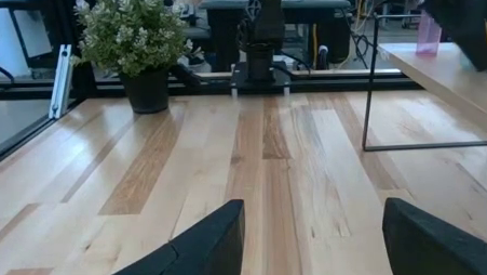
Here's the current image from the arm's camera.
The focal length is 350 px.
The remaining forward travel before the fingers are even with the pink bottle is thirty centimetres.
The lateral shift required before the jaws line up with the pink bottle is fifteen centimetres right.
